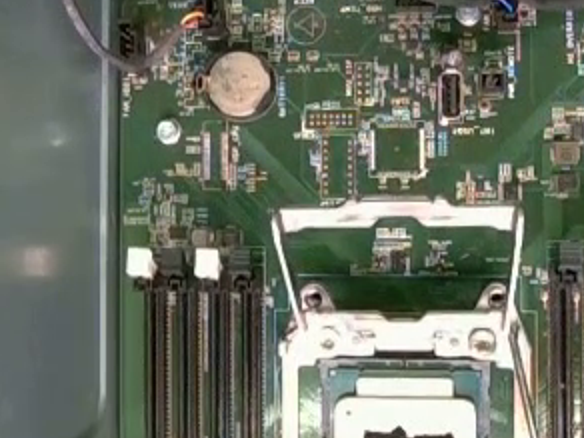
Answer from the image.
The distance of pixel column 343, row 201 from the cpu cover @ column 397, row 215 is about 0.017 m.
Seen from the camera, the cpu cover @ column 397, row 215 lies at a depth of 0.242 m.
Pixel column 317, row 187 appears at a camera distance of 0.247 m.
